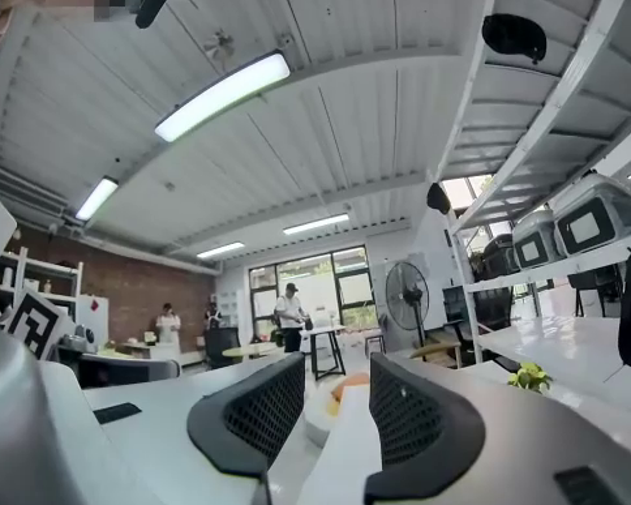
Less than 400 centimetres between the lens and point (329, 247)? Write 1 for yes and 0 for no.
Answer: 0
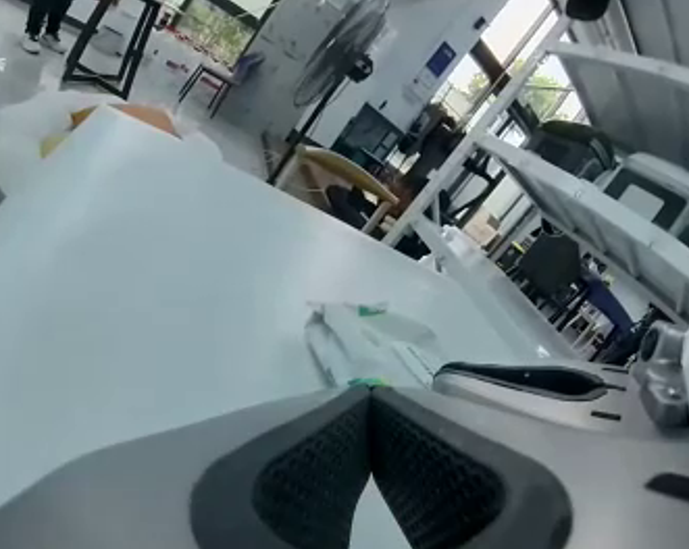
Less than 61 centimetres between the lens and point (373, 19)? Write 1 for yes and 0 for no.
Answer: 0
